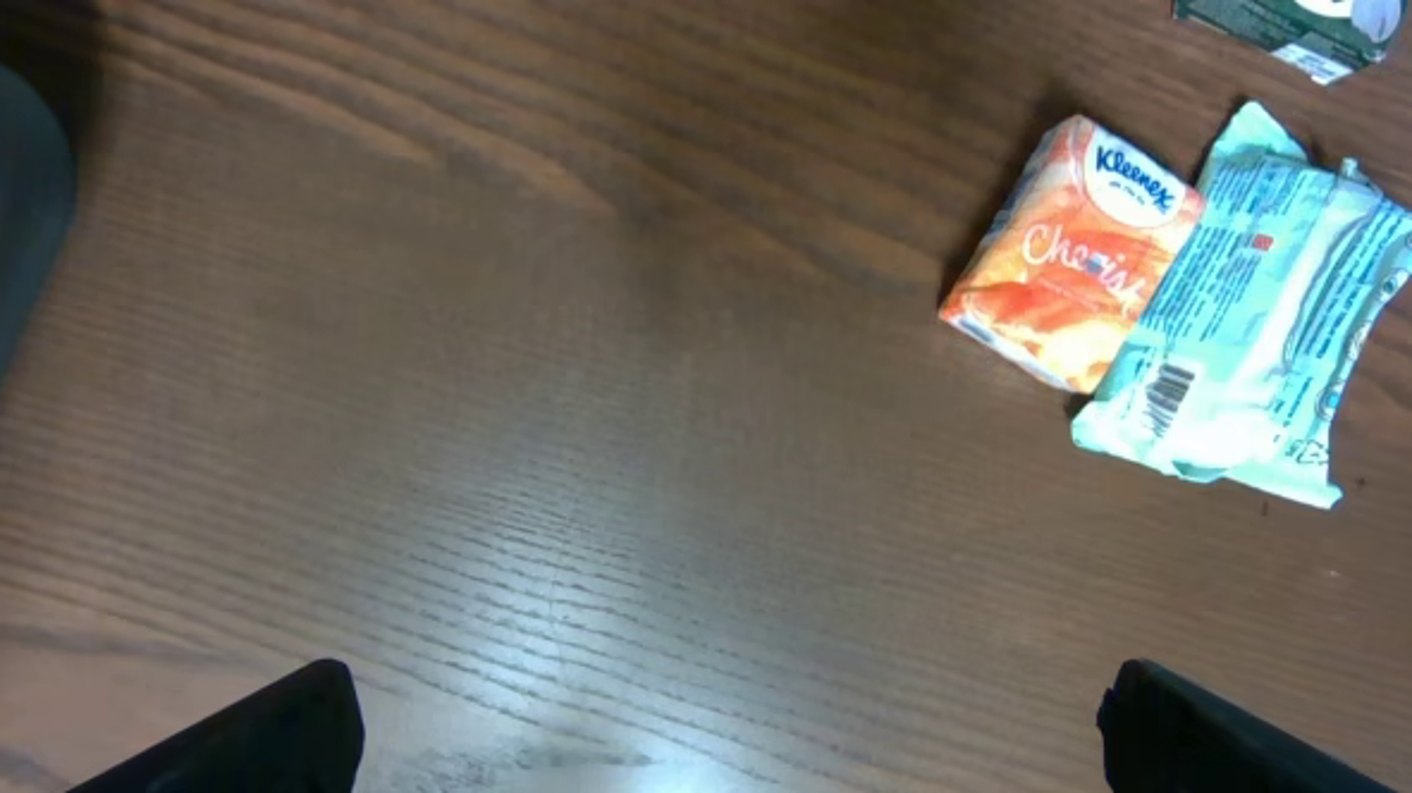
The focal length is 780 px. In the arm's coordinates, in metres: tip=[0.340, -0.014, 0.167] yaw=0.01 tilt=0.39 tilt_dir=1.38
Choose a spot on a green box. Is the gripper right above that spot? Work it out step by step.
Green box: at (1327, 37)
Going straight down, the gripper lands at: (679, 493)
Error right in the image ≈ 0.209 m
Error up in the image ≈ 0.151 m
Image right, in the arm's axes = (cos(yaw), sin(yaw)) = (cos(0.01), sin(0.01)) = (1.000, 0.010)
Image up, in the arm's axes = (-sin(yaw), cos(yaw)) = (-0.010, 1.000)
Move = error right * image right + error up * image up = 0.209 * (1.000, 0.010) + 0.151 * (-0.010, 1.000) = (0.207, 0.153) m
New position = tip + move = (0.340, -0.014) + (0.207, 0.153) = (0.547, 0.139) m
Distance to move = sqrt(0.207^2 + 0.153^2) = 0.257 m
Lined up (within 0.02 m)? 0.257 >= 0.02, so no
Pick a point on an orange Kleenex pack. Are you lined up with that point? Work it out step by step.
Orange Kleenex pack: at (1097, 218)
Going straight down, the gripper lands at: (679, 493)
Error right in the image ≈ 0.129 m
Error up in the image ≈ 0.090 m
Image right, in the arm's axes = (cos(yaw), sin(yaw)) = (cos(0.01), sin(0.01)) = (1.000, 0.010)
Image up, in the arm's axes = (-sin(yaw), cos(yaw)) = (-0.010, 1.000)
Move = error right * image right + error up * image up = 0.129 * (1.000, 0.010) + 0.090 * (-0.010, 1.000) = (0.128, 0.091) m
New position = tip + move = (0.340, -0.014) + (0.128, 0.091) = (0.468, 0.077) m
Distance to move = sqrt(0.128^2 + 0.091^2) = 0.157 m
Lined up (within 0.02 m)? 0.157 >= 0.02, so no
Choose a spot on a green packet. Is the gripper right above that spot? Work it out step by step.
Green packet: at (1210, 409)
Going straight down, the gripper lands at: (679, 493)
Error right in the image ≈ 0.170 m
Error up in the image ≈ 0.030 m
Image right, in the arm's axes = (cos(yaw), sin(yaw)) = (cos(0.01), sin(0.01)) = (1.000, 0.010)
Image up, in the arm's axes = (-sin(yaw), cos(yaw)) = (-0.010, 1.000)
Move = error right * image right + error up * image up = 0.170 * (1.000, 0.010) + 0.030 * (-0.010, 1.000) = (0.170, 0.032) m
New position = tip + move = (0.340, -0.014) + (0.170, 0.032) = (0.510, 0.018) m
Distance to move = sqrt(0.170^2 + 0.032^2) = 0.173 m
Lined up (within 0.02 m)? 0.173 >= 0.02, so no
